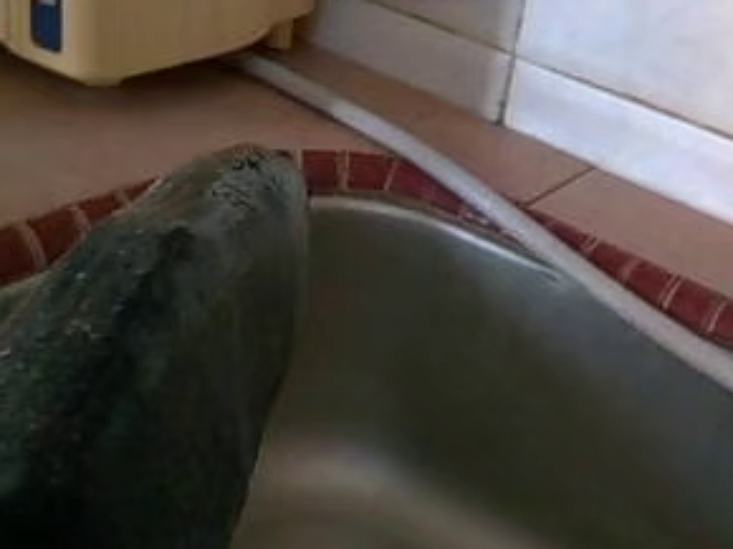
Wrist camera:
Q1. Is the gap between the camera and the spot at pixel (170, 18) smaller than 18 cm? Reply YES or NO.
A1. NO.

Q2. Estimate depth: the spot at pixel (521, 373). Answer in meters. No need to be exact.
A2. ~0.41 m.

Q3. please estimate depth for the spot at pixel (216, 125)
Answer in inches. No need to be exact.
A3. ~18 in.

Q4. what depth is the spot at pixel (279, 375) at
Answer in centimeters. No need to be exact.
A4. ~9 cm.

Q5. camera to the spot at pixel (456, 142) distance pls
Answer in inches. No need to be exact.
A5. ~19 in.

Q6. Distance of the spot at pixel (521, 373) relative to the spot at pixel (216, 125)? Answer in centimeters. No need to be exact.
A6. ~17 cm.

